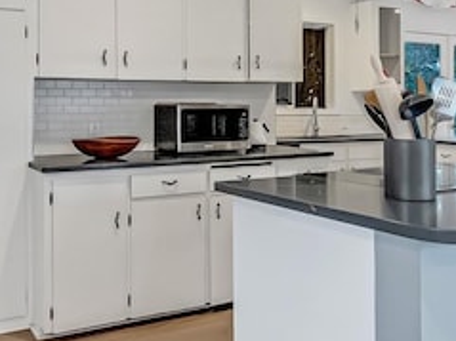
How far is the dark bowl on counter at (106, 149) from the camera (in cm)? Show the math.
Edge pixels: (72, 143), (140, 141)
Actual size ≈ 36.4 cm
Apparent size = √((140 - 72)² + (143 - 141)²) = 68 px
Focal length ≈ 630 px
Distance from the camera = focal length × actual size / apparent size = 630 × 36.4 / 68 = 337.2 cm
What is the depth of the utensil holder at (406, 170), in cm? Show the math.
Edge pixels: (410, 138), (410, 202)
Actual size ≈ 16.4 cm
Apparent size = 202 - 138 = 64 px
Distance from the camera = focal length × actual size / apparent size = 630 × 16.4 / 64 = 161.4 cm
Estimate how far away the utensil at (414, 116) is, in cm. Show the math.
Edge pixels: (416, 93), (416, 139)
Actual size ≈ 11.6 cm
Apparent size = 139 - 93 = 46 px
Distance from the camera = focal length × actual size / apparent size = 630 × 11.6 / 46 = 158.9 cm
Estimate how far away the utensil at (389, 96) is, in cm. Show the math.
Edge pixels: (375, 54), (404, 139)
Actual size ≈ 23.4 cm
Apparent size = √((404 - 375)² + (139 - 54)²) = 90 px
Distance from the camera = focal length × actual size / apparent size = 630 × 23.4 / 90 = 163.8 cm
